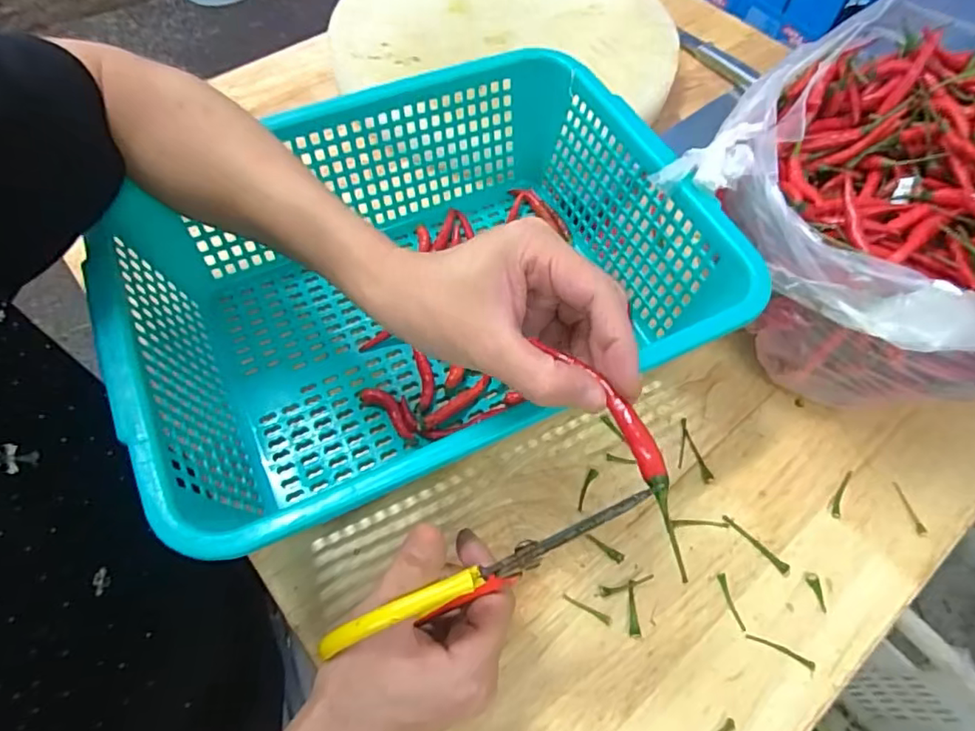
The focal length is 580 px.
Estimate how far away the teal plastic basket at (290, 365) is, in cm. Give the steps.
Edge pixels: (109, 405), (669, 151)
Actual size ~ 45.2 cm
Apparent size = sqrt((669 - 109)**2 + (405 - 151)**2) = 615 px
Depth = focal length * actual size / apparent size = 580 * 45.2 / 615 = 42.6 cm
